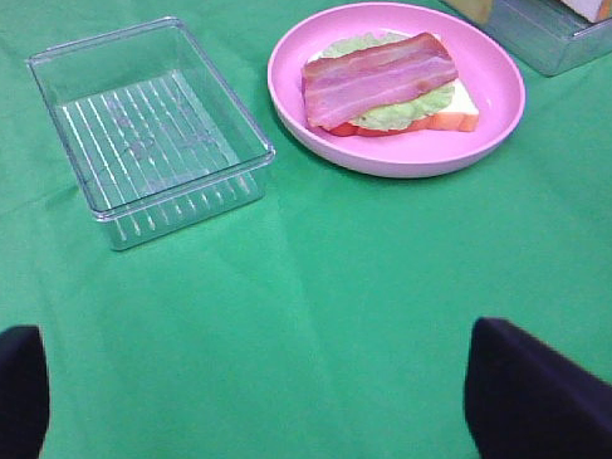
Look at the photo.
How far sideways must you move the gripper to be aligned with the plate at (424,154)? Right 14.1 cm
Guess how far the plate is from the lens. 49.7 cm
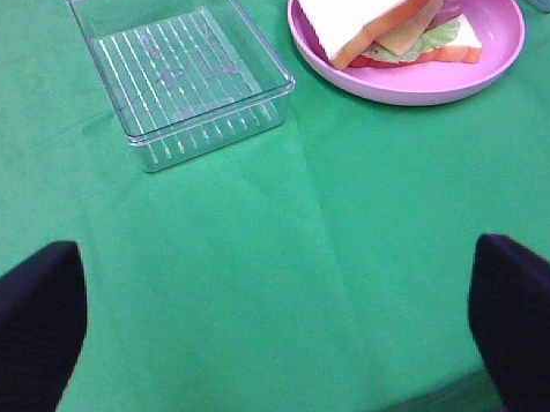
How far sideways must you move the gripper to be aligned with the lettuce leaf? Right 15.3 cm
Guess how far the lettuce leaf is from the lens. 50.7 cm
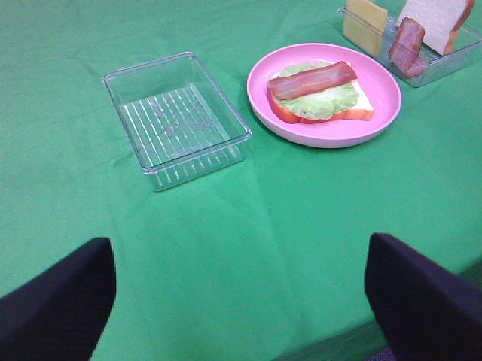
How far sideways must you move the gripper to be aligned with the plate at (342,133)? Right 14.3 cm
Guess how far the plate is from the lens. 49.7 cm
